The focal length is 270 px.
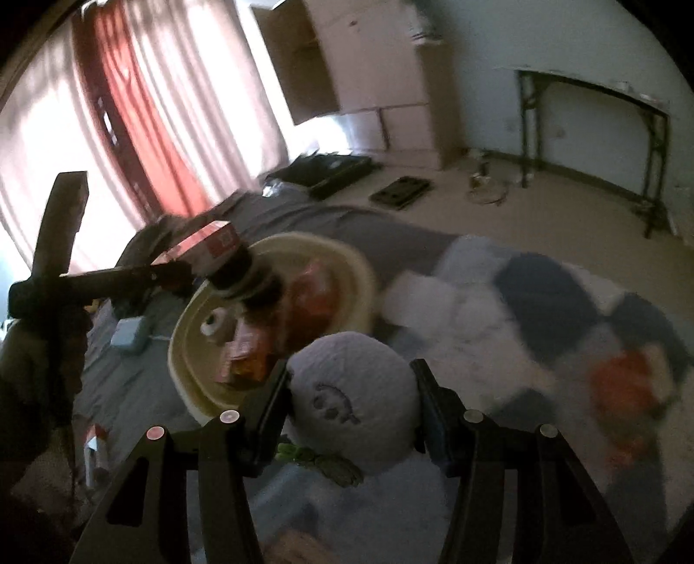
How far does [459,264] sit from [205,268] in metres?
0.291

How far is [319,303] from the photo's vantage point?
29.6 centimetres

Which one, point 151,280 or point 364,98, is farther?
point 364,98

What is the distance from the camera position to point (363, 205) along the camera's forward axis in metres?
1.501

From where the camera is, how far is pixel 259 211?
0.587 m

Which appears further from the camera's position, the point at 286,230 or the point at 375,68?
the point at 375,68

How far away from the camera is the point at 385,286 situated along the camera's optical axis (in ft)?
1.079

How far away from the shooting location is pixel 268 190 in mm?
2023

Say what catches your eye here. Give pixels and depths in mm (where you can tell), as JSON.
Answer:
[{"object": "orange carton", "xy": [247, 359], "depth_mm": 259}, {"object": "red box", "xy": [216, 242]}, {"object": "pale grey plush ball", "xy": [351, 399], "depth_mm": 93}]

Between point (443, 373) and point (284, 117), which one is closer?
point (443, 373)

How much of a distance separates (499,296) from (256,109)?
2.280 metres

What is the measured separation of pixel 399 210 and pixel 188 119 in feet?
5.381

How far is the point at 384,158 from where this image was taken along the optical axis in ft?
6.073

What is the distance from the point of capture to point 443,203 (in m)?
1.323

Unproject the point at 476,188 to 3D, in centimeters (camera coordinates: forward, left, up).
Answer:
(135.9, -74.3, 63.1)

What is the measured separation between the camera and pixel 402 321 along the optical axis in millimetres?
288

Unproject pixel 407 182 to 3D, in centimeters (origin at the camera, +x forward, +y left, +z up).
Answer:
(149.9, -35.3, 69.0)

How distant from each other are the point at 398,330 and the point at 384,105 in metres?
1.822
